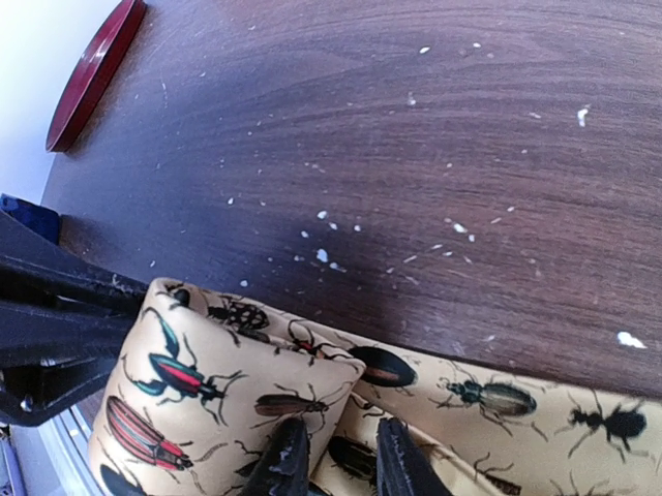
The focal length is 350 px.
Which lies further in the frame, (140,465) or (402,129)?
(402,129)

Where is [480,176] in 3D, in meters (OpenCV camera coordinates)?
(0.045, -0.022, 0.102)

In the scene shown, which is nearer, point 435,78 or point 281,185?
point 435,78

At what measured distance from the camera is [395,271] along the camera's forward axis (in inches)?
4.36

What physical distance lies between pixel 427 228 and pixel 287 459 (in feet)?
0.254

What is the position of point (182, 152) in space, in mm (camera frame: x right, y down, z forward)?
(-95, -58, 198)

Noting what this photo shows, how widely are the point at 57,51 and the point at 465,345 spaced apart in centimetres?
79.3

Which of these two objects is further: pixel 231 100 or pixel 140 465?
pixel 231 100

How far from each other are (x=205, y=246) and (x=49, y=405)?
0.104m

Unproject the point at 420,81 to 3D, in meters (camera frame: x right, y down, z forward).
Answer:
(0.032, -0.062, 0.120)

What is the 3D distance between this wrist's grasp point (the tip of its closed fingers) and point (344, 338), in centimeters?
3.2

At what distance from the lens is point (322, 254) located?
4.99 inches

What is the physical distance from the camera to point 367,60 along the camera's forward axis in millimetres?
136

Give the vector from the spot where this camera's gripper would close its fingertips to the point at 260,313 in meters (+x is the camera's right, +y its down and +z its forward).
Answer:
(-0.024, -0.034, 0.011)

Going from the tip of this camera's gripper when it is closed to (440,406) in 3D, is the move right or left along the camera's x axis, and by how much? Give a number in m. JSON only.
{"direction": "right", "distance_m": 0.029}

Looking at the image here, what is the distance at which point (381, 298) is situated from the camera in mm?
111

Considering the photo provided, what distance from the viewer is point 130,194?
0.749 feet

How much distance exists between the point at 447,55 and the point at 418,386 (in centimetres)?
11.8

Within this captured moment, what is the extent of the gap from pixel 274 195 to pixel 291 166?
0.014m

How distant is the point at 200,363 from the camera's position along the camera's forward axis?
70 millimetres

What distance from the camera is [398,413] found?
0.318ft

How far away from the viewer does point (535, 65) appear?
0.319 feet

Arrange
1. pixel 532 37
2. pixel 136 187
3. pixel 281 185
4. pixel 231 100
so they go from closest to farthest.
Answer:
pixel 532 37
pixel 281 185
pixel 231 100
pixel 136 187

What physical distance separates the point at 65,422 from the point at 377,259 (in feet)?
1.152

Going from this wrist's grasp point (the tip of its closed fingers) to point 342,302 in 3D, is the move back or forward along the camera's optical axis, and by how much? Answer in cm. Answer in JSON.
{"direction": "forward", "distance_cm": 2.6}

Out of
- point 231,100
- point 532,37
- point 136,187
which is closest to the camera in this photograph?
point 532,37

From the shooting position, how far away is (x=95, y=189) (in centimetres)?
28.2
